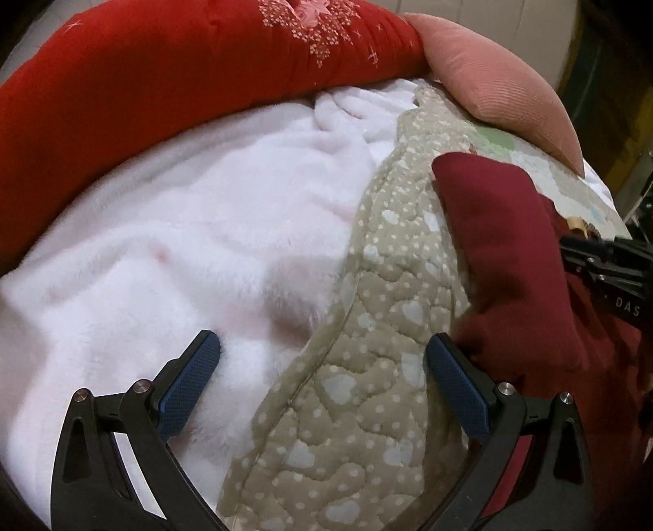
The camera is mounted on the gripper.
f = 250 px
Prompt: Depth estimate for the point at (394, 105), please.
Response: about 27.0 cm

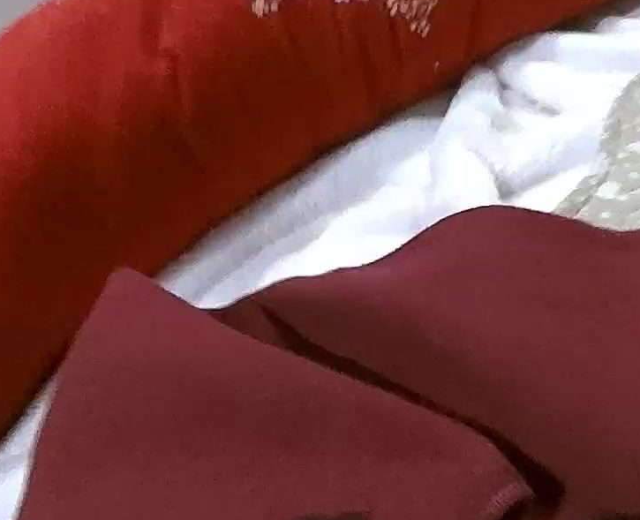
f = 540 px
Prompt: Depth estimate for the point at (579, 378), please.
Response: about 10.9 cm

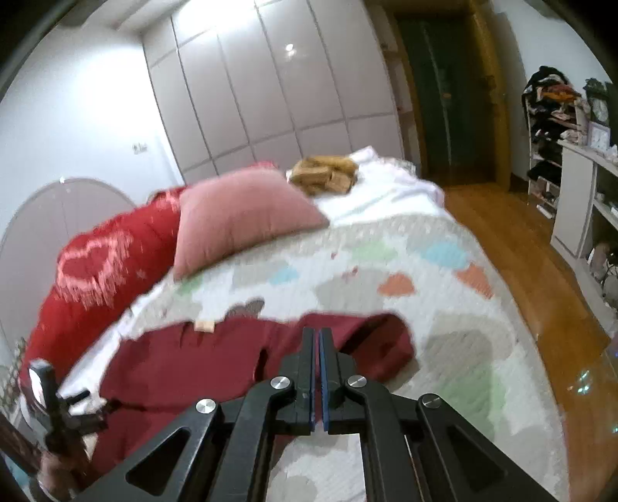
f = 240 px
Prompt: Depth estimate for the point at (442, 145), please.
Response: about 228.1 cm

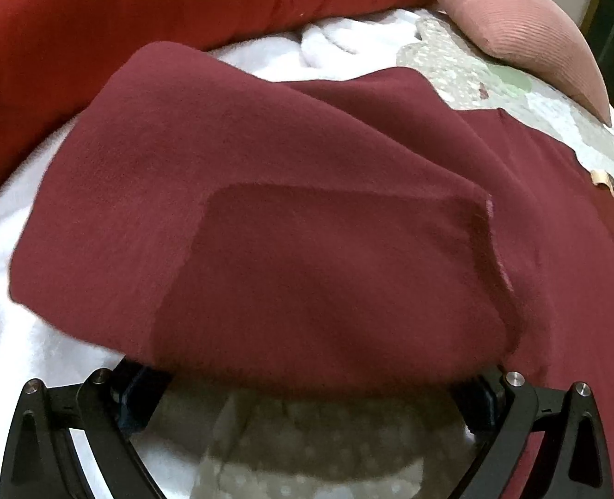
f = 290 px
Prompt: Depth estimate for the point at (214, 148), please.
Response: about 7.8 cm

